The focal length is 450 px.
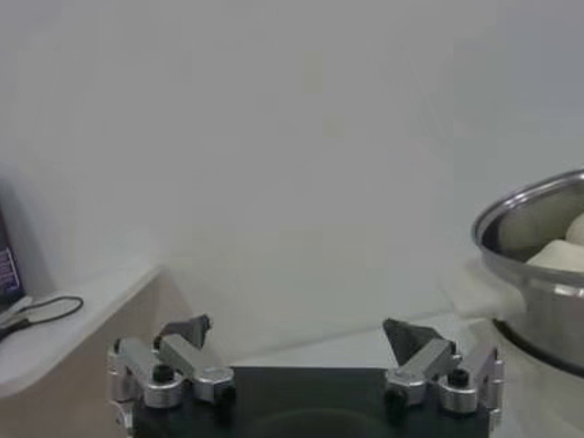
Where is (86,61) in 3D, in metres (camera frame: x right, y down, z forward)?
(-0.337, -0.257, 0.718)

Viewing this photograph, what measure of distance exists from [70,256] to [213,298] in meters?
0.274

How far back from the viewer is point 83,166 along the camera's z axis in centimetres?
75.7

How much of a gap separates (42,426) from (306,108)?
82.7 cm

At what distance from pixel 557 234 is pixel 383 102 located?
1.046ft

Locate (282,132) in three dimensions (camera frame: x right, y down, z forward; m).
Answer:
(-0.016, -0.135, 0.702)

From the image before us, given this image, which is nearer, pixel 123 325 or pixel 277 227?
pixel 277 227

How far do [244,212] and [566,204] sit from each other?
0.457 m

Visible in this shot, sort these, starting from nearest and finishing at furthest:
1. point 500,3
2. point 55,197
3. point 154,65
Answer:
1. point 500,3
2. point 154,65
3. point 55,197

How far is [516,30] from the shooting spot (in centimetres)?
61.5

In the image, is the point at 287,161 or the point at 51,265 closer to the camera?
the point at 287,161

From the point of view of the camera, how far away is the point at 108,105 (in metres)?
0.729

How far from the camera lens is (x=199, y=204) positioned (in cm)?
74.6

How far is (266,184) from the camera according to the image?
72.4cm

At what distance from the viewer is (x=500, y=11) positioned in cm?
61.3

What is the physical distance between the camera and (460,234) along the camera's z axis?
0.698 m

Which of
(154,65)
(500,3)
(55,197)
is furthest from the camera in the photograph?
(55,197)

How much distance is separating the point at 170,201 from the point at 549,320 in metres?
0.599

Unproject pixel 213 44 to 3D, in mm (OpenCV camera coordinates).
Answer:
(-123, -270, 686)

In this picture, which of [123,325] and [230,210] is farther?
[123,325]

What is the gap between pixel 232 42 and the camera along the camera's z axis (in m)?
0.682

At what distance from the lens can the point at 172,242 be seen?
30.20 inches

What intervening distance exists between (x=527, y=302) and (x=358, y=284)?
44.3cm
